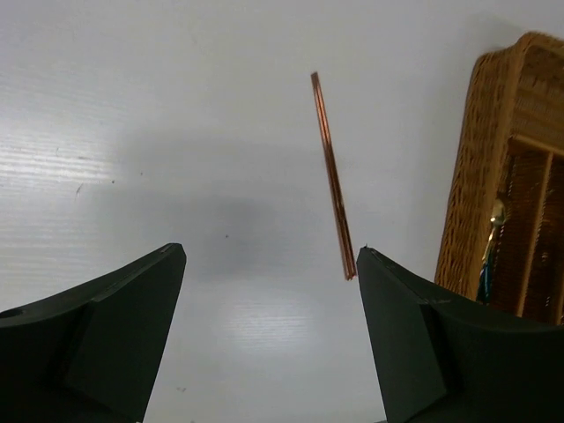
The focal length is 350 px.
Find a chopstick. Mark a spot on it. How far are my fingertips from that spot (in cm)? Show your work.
Where the fingertips would meet: pixel (267, 253), depth ≈ 14.9 cm
Chopstick: pixel (349, 268), depth ≈ 40.0 cm
Ahead = object depth - fingertip depth = 40.0 - 14.9 = 25.1 cm
Right of the fingertips ≈ 8.4 cm
Down from the fingertips ≈ 4.5 cm
Distance = √(ahead² + right² + down²) = √(25.1² + 8.4² + 4.5²) = 26.8 cm
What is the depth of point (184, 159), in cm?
31.4
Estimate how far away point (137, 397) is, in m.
0.11
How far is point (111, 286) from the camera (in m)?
0.10
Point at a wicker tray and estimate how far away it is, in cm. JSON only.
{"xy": [512, 140], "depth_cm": 41.1}
